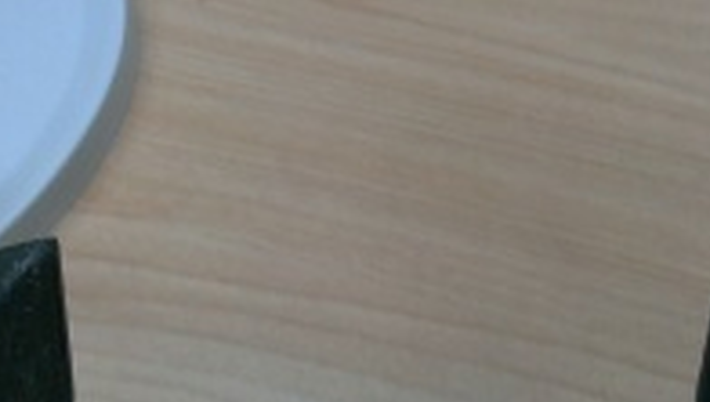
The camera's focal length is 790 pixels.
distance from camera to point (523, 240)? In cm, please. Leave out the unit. 18.5
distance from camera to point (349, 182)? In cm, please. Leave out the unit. 19.9
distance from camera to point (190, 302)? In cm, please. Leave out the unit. 18.0
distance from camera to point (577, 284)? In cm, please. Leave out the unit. 17.8
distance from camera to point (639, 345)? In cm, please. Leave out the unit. 16.8
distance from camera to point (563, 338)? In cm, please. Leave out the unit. 17.0
